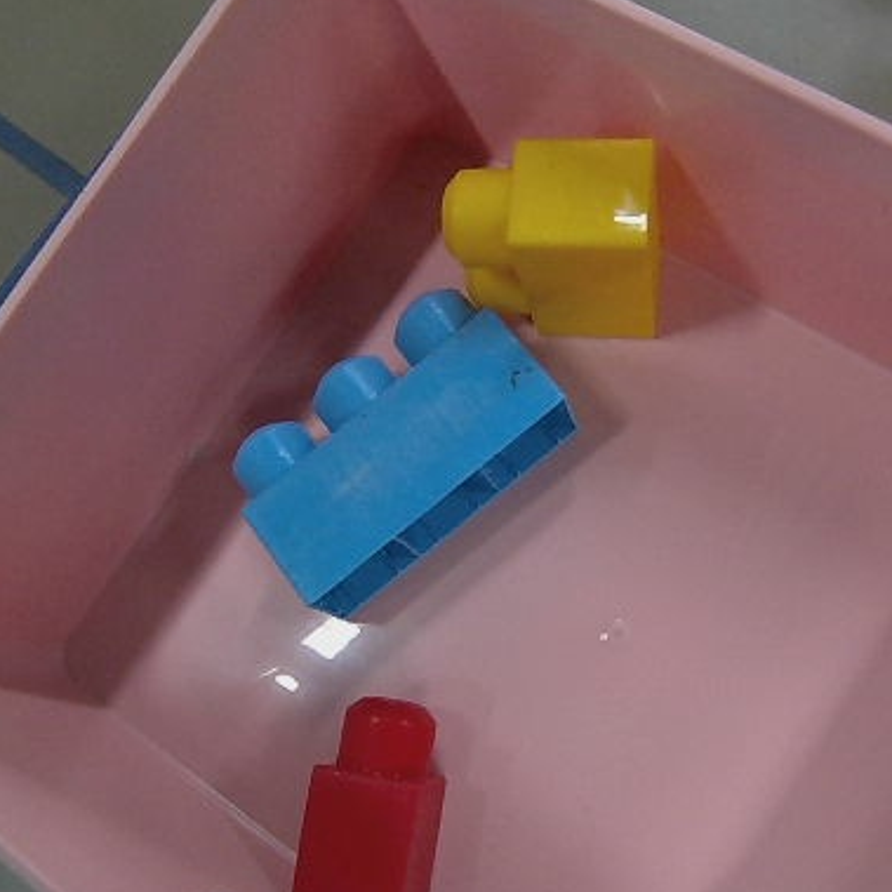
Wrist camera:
Ignoring how they appear in the image, which is bigger: the red block located at <370, 831> or the blue block located at <422, 450>?
the blue block
To head to the red block located at <370, 831>, should the blue block located at <422, 450> move down or up in the image?
down
